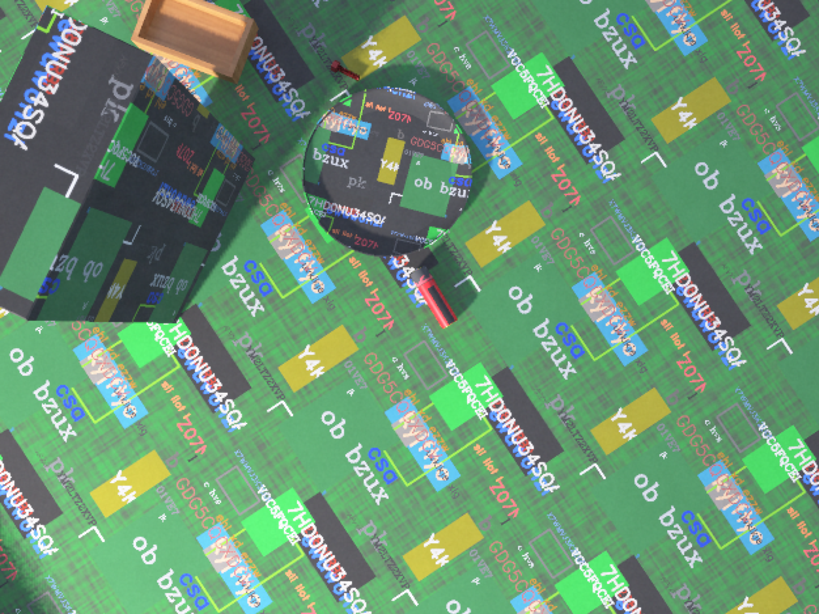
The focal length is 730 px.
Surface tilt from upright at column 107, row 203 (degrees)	0°
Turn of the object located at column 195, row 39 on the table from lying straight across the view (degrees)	21°
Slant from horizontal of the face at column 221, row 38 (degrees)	0°
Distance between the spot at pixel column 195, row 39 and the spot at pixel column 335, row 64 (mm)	114 millimeters
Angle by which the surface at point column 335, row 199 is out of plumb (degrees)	89°
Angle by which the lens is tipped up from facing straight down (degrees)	2°
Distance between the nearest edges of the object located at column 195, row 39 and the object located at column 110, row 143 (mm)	46 millimeters
